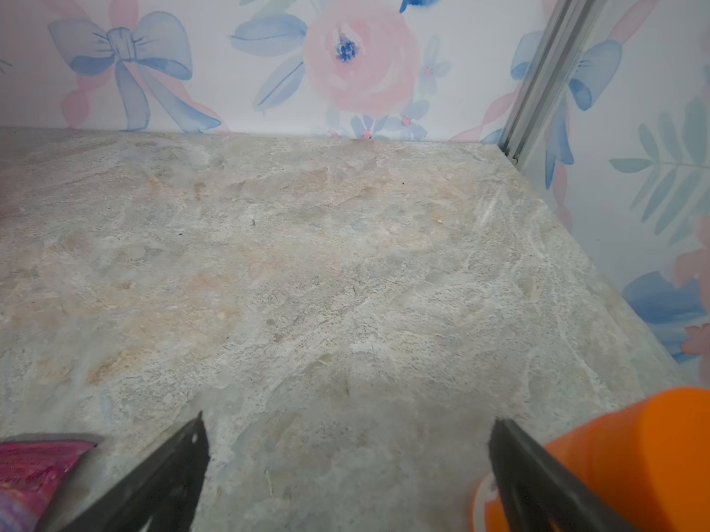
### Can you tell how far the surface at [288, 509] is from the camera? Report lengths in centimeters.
14.2

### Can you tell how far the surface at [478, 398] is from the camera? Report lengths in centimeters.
18.6

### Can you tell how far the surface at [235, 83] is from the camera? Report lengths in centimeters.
37.2

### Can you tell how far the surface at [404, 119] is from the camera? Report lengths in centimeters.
42.4

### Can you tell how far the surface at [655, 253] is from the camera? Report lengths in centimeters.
28.3

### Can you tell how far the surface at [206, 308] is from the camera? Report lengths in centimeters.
21.0

